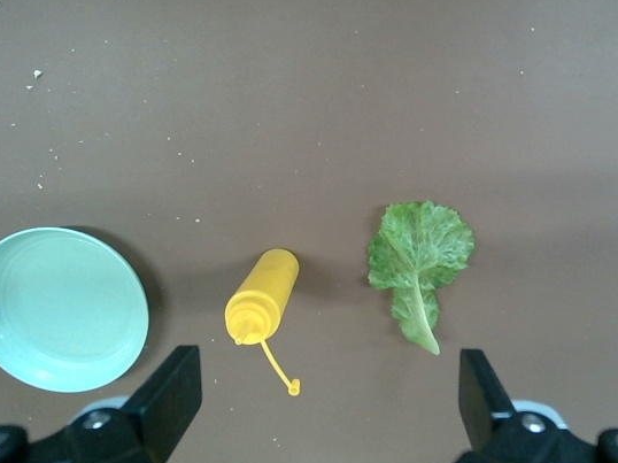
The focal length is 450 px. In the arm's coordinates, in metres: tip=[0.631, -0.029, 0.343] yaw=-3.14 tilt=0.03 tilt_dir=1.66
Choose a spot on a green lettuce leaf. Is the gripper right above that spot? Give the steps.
Green lettuce leaf: at (420, 249)
Where the gripper would land: (350, 204)
Error right in the picture ≈ 0.078 m
Error up in the picture ≈ -0.049 m
Picture right, in the arm's axes = (cos(yaw), sin(yaw)) = (cos(-3.14), sin(-3.14)) = (-1.000, -0.002)
Picture up, in the arm's axes = (-sin(yaw), cos(yaw)) = (0.002, -1.000)
Move = error right * picture right + error up * picture up = 0.078 * (-1.000, -0.002) + (-0.049) * (0.002, -1.000) = (-0.078, 0.049) m
Target = tip + move = (0.631, -0.029) + (-0.078, 0.049) = (0.553, 0.020) m
Length of the move = sqrt((-0.078)^2 + 0.049^2) = 0.092 m
Lined up (within 0.02 m)? 0.092 >= 0.02, so no
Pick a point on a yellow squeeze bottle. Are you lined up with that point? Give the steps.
Yellow squeeze bottle: at (254, 310)
Where the gripper would land: (350, 204)
Error right in the picture ≈ -0.078 m
Error up in the picture ≈ -0.063 m
Picture right, in the arm's axes = (cos(yaw), sin(yaw)) = (cos(-3.14), sin(-3.14)) = (-1.000, -0.002)
Picture up, in the arm's axes = (-sin(yaw), cos(yaw)) = (0.002, -1.000)
Move = error right * picture right + error up * picture up = -0.078 * (-1.000, -0.002) + (-0.063) * (0.002, -1.000) = (0.078, 0.063) m
Target = tip + move = (0.631, -0.029) + (0.078, 0.063) = (0.709, 0.034) m
Length of the move = sqrt(0.078^2 + 0.063^2) = 0.100 m
Lined up (within 0.02 m)? 0.100 >= 0.02, so no
